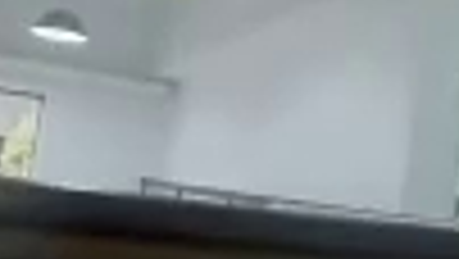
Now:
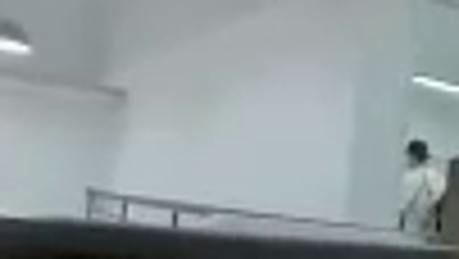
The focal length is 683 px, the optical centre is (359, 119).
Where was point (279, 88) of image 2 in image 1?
[335, 80]
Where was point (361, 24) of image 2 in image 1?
[418, 17]
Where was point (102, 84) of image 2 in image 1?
[157, 74]
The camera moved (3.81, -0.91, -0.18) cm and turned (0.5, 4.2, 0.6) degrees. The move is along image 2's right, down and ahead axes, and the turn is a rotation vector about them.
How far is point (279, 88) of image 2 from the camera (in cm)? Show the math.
Same point in image 1: (335, 80)
Lens distortion: small
Corrected for the turn = (335, 80) rotated by (-0.5, -4.2, -0.6) degrees = (284, 86)
Shift in x = 284 - 279 = 5 px, too small to triangulate
Estimated depth ≈ 441.3 cm
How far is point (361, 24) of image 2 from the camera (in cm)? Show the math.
Same point in image 1: (418, 17)
Lens distortion: small
Corrected for the turn = (418, 17) rotated by (-0.5, -4.2, -0.6) degrees = (367, 23)
Shift in x = 367 - 361 = 6 px, too small to triangulate
Estimated depth ≈ 379.9 cm
